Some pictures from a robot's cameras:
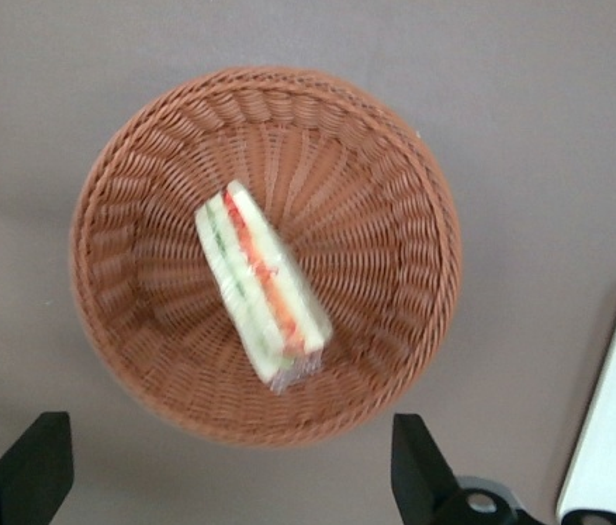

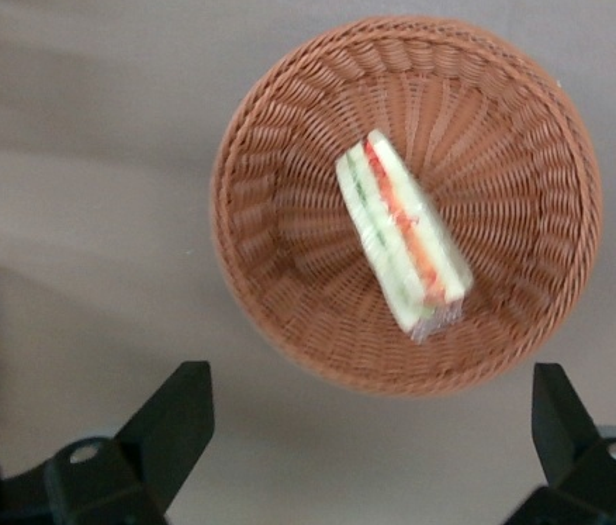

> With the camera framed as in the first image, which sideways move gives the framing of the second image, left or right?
Left.
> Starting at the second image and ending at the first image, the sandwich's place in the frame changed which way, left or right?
Left.
